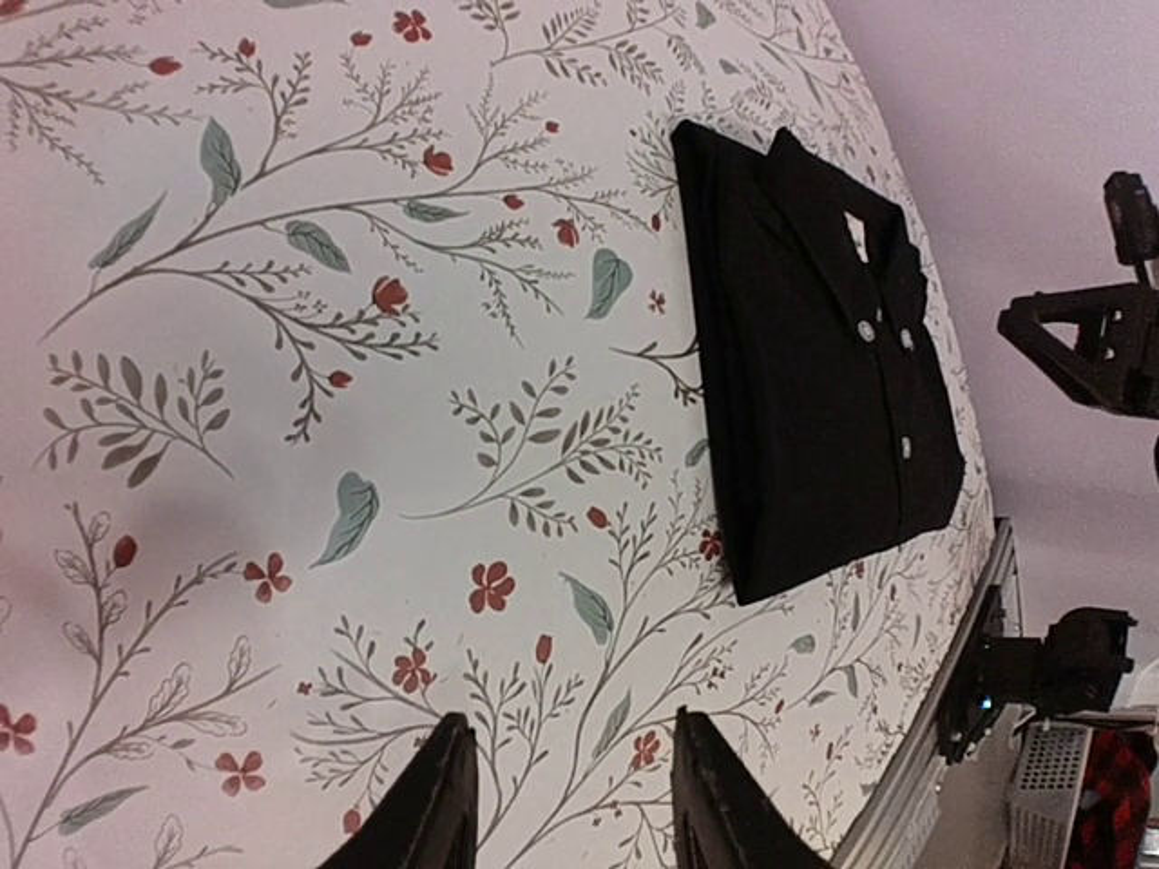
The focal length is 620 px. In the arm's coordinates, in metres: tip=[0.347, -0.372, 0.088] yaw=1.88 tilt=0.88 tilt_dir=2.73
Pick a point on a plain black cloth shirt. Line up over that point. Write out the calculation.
Plain black cloth shirt: pixel (835, 453)
Going straight down, the gripper lands at: (384, 653)
Gap right in the image ≈ 0.214 m
Gap up in the image ≈ 0.070 m
Image right, in the arm's axes = (cos(yaw), sin(yaw)) = (cos(1.88), sin(1.88)) = (-0.304, 0.953)
Image up, in the arm's axes = (-sin(yaw), cos(yaw)) = (-0.953, -0.304)
Move = gap right × image right + gap up × image up = 0.214 × (-0.304, 0.953) + 0.070 × (-0.953, -0.304) = (-0.132, 0.183) m
New position = tip + move = (0.347, -0.372) + (-0.132, 0.183) = (0.215, -0.189) m
Distance to move = √((-0.132)² + 0.183²) = 0.226 m
Lined up already (within 0.02 m)? 0.226 ≥ 0.02, so no
